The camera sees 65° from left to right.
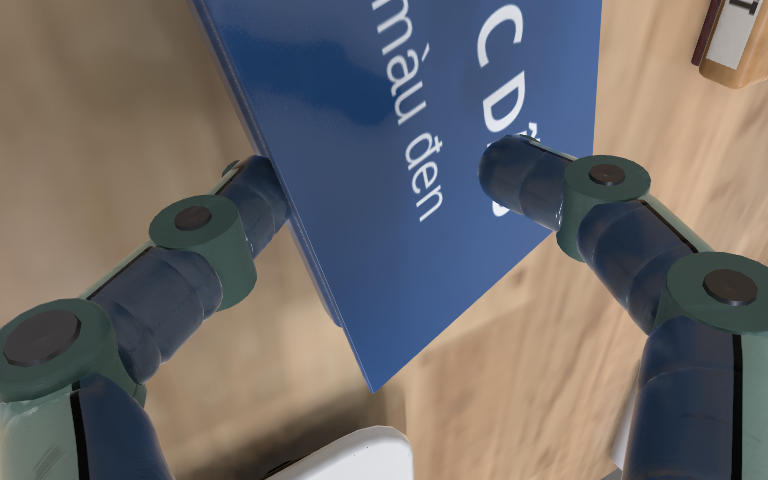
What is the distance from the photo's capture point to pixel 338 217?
0.310ft

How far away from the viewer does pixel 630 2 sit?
14.2 centimetres

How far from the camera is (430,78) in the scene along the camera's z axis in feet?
0.307

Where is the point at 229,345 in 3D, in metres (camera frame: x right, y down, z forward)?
(-0.034, 0.024, 0.135)

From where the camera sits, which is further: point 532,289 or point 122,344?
point 532,289

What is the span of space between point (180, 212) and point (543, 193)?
1.87 inches

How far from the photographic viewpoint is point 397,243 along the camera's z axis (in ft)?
0.353

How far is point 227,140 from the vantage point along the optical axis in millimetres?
106

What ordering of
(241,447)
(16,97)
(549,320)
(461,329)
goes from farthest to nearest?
(549,320)
(461,329)
(241,447)
(16,97)

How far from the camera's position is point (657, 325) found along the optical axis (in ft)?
0.208

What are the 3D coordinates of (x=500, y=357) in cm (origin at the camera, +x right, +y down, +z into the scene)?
(4.0, 4.0, 20.6)

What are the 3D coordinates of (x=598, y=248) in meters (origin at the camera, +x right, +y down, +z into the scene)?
(0.025, 0.001, 0.072)

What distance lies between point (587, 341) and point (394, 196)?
6.47 inches

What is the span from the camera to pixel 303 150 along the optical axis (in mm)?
84

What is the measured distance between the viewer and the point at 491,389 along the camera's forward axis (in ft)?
0.710

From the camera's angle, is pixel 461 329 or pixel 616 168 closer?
pixel 616 168

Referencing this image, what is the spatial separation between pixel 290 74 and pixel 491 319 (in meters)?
0.130

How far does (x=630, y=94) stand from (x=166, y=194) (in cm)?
12.2

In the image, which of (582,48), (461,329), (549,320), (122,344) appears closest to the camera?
(122,344)

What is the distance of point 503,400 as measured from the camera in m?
0.227

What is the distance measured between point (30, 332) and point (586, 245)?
2.47 inches

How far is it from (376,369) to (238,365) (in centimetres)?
3.7

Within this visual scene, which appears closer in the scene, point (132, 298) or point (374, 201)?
point (132, 298)
